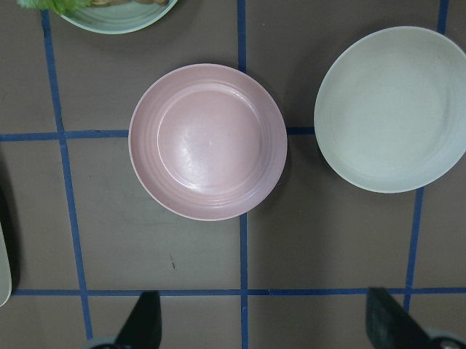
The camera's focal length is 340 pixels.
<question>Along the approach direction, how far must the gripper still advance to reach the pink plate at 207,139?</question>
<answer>29.7 cm</answer>
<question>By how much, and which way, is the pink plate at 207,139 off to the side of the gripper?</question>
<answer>5.1 cm to the left</answer>
